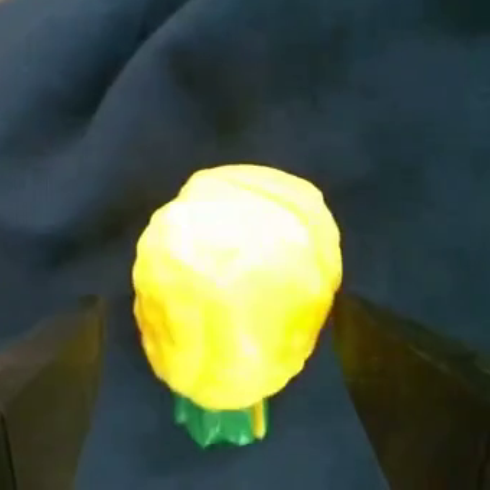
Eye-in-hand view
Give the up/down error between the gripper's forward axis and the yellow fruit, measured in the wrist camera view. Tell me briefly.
Looks like 1.1 cm up.
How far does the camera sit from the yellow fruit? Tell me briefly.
It's roughly 9.8 cm from the lens.
